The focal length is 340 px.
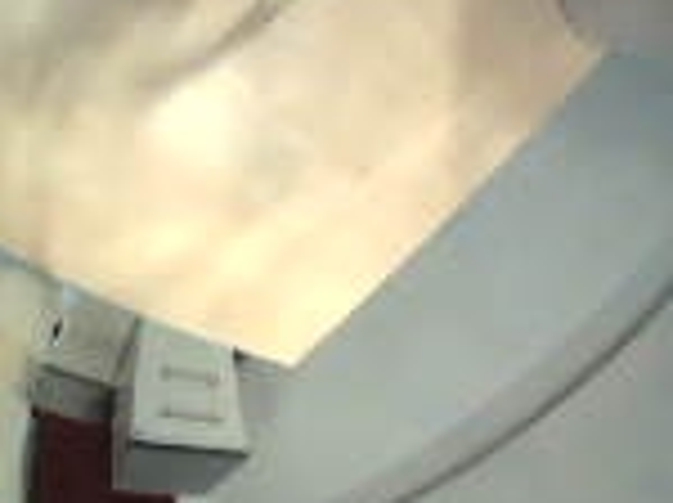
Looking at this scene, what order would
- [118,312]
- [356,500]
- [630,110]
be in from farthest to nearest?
[118,312]
[356,500]
[630,110]

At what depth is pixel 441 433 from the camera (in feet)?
2.357

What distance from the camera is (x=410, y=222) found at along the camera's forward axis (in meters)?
0.369

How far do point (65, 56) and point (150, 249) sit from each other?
17.9 cm

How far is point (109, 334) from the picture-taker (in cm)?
127.3

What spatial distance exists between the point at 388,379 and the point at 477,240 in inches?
17.43

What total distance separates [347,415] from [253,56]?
931mm

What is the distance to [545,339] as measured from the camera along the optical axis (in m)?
0.640

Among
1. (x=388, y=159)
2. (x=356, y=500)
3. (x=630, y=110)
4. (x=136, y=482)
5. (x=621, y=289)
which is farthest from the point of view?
(x=136, y=482)

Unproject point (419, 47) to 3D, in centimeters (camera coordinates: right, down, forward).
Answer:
(7.0, -17.4, 25.4)

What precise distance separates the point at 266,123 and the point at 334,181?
0.275 ft

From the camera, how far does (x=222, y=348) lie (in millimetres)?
1292

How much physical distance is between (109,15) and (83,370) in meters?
1.746

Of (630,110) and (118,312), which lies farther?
(118,312)

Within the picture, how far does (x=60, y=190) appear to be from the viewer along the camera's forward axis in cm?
23.2

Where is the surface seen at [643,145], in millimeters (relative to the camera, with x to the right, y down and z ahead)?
(726, -248, 588)

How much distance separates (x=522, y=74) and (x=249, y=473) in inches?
54.74

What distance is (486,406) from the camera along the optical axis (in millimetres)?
674

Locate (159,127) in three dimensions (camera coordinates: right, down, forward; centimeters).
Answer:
(-13.7, -9.4, 23.3)

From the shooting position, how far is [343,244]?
0.359 meters

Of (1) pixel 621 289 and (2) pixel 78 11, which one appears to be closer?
(2) pixel 78 11

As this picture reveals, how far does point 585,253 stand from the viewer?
633mm

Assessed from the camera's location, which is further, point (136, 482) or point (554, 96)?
point (136, 482)
